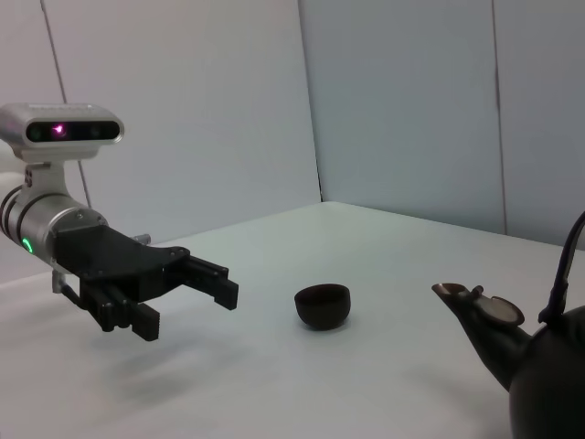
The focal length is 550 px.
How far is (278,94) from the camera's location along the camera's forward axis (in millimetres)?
943

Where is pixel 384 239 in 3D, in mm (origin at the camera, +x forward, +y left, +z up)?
(746, -116, -25)

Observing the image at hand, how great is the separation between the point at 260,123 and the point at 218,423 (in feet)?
2.09

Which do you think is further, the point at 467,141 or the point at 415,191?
the point at 415,191

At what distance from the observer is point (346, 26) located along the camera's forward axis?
2.806 feet

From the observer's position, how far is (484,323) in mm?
293

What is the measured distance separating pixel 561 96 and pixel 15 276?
28.77 inches

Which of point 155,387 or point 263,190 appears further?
point 263,190

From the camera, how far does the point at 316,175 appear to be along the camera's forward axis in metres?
1.01

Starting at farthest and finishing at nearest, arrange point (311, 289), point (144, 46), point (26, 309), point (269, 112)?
point (269, 112) > point (144, 46) > point (26, 309) > point (311, 289)

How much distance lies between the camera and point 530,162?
652 mm

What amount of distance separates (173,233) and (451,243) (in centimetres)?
43.7

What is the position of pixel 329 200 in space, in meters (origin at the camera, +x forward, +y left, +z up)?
(1.021, -0.057, 0.037)

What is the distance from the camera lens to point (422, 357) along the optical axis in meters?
0.43

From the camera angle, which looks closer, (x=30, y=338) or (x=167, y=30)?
(x=30, y=338)

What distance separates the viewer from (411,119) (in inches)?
31.35

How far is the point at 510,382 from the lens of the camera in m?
0.28

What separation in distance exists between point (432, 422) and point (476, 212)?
44.9 cm

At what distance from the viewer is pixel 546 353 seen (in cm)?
25.6

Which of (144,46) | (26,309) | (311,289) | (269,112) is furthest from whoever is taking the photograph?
(269,112)

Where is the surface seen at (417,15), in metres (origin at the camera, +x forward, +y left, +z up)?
(0.736, -0.156, 0.271)

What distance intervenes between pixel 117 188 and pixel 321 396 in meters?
0.55

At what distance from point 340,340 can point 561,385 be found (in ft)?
0.80
